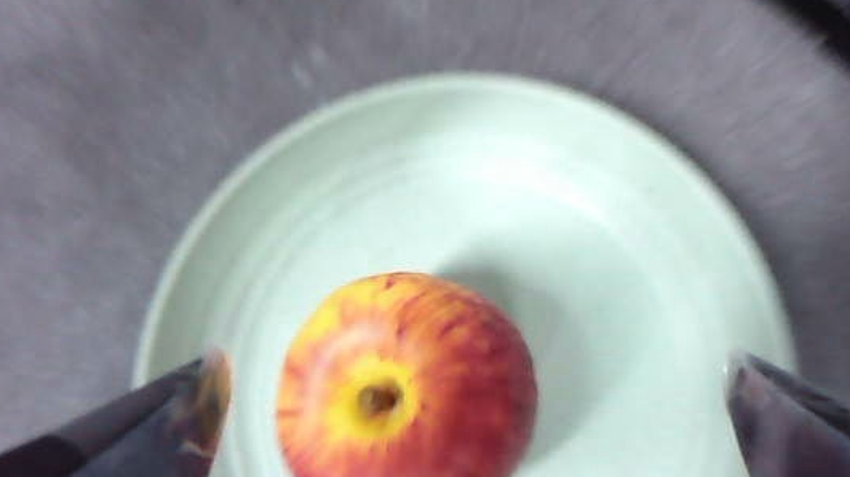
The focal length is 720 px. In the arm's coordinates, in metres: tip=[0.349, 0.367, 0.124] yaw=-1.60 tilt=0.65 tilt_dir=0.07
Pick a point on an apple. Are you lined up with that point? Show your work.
Apple: at (408, 399)
Spot straight below the gripper: (491, 385)
Offset right in the picture ≈ -0.019 m
Offset up in the picture ≈ -0.004 m
Picture right, in the arm's axes = (cos(yaw), sin(yaw)) = (cos(-1.60), sin(-1.60)) = (-0.029, -1.000)
Picture up, in the arm's axes = (-sin(yaw), cos(yaw)) = (1.000, -0.029)
Move = offset right × picture right + offset up × picture up = -0.019 × (-0.029, -1.000) + (-0.004) × (1.000, -0.029) = (-0.003, 0.019) m
New position = tip + move = (0.349, 0.367) + (-0.003, 0.019) = (0.346, 0.386) m
Distance to move = √((-0.003)² + 0.019²) = 0.019 m
Lined up (within 0.02 m)? 0.019 < 0.02, so yes
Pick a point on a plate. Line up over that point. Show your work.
Plate: at (630, 252)
Spot straight below the gripper: (491, 385)
Offset right in the picture ≈ 0.043 m
Offset up in the picture ≈ 0.047 m
Picture right, in the arm's axes = (cos(yaw), sin(yaw)) = (cos(-1.60), sin(-1.60)) = (-0.029, -1.000)
Picture up, in the arm's axes = (-sin(yaw), cos(yaw)) = (1.000, -0.029)
Move = offset right × picture right + offset up × picture up = 0.043 × (-0.029, -1.000) + 0.047 × (1.000, -0.029) = (0.046, -0.044) m
New position = tip + move = (0.349, 0.367) + (0.046, -0.044) = (0.395, 0.323) m
Distance to move = √(0.046² + (-0.044)²) = 0.064 m
Lined up before moving (within 0.02 m)? 0.064 ≥ 0.02, so no
